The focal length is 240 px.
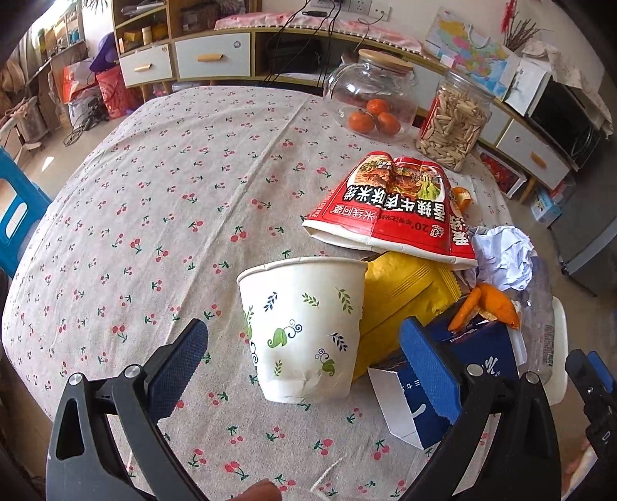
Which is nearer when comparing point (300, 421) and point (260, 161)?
point (300, 421)

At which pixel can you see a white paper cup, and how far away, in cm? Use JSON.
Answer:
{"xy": [304, 332], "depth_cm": 11.7}

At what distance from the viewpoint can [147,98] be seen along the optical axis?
0.871m

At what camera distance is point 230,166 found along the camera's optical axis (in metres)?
0.253

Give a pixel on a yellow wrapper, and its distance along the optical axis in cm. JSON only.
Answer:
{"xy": [401, 297], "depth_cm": 15.3}

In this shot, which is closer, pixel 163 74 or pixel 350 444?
pixel 350 444

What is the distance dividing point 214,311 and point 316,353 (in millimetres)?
95

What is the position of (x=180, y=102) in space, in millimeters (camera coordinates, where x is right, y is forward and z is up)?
(-240, 347, 298)

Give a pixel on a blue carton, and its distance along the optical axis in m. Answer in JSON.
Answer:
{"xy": [477, 345], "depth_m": 0.119}

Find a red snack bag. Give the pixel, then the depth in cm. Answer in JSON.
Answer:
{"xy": [390, 208], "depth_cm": 16.3}

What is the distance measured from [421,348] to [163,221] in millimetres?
238

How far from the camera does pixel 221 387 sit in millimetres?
144

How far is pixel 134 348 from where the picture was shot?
0.145 meters

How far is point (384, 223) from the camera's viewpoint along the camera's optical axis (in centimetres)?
16.0

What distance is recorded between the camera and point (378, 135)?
0.314 meters

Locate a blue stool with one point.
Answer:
(14, 215)

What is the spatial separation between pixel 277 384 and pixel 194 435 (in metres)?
0.090

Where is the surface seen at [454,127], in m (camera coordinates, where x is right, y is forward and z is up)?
(0.220, 0.258, 0.186)

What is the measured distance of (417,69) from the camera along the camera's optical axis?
56.1cm

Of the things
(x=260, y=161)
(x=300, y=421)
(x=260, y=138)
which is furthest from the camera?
(x=260, y=138)

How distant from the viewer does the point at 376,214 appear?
16.4 centimetres

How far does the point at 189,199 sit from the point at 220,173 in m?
0.047
